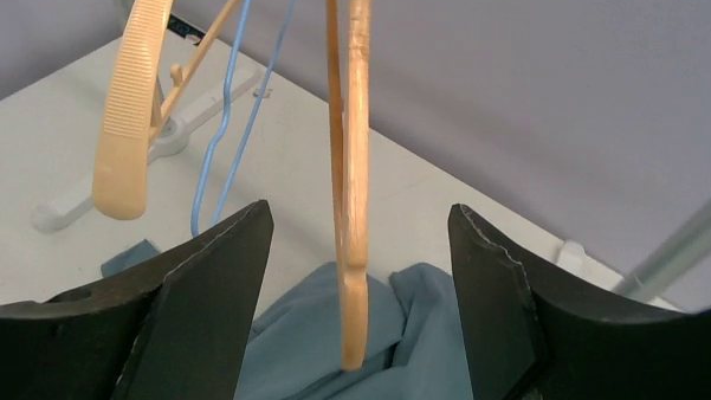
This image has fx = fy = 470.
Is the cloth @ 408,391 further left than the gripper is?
No
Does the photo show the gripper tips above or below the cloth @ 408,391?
Above.
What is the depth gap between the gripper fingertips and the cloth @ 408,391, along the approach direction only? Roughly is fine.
About 0.03m.
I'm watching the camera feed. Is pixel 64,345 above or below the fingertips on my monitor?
Below.
